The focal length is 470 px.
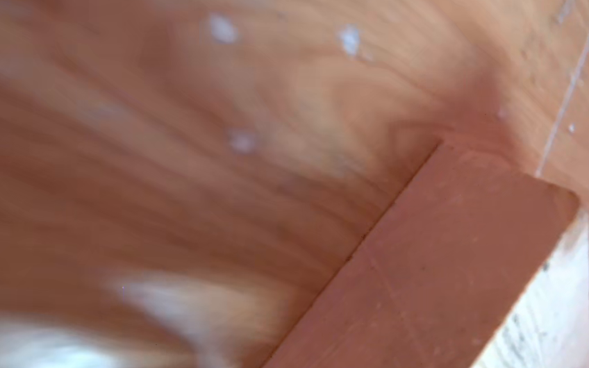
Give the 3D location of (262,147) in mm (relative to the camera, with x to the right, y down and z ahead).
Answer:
(-5, -6, 89)

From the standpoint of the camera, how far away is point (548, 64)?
5.65 inches

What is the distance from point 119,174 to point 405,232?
6.5cm

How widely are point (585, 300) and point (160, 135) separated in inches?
4.44

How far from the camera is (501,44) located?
0.125 metres

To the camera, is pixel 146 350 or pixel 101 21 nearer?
pixel 101 21

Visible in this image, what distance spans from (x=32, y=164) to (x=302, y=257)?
5.5 centimetres

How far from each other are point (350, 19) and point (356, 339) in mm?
62

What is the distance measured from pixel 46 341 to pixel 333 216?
5.8cm

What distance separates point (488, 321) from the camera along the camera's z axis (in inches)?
3.50

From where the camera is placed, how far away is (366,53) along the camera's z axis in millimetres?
97

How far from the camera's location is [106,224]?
77mm

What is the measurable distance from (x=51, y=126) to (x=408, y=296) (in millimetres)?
73

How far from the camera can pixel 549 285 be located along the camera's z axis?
9.6 cm

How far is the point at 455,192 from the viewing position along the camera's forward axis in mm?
110

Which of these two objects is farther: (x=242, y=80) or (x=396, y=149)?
(x=396, y=149)

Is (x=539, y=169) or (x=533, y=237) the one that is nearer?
(x=533, y=237)

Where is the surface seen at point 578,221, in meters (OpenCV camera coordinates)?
(0.062, 0.008, 0.094)

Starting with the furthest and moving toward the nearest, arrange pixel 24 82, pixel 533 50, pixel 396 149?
pixel 533 50, pixel 396 149, pixel 24 82

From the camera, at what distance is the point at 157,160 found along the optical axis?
0.078m

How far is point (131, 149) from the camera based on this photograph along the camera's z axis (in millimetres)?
75

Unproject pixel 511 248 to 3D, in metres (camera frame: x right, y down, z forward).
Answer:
(0.047, 0.013, 0.095)

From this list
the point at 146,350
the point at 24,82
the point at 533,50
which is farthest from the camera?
the point at 533,50
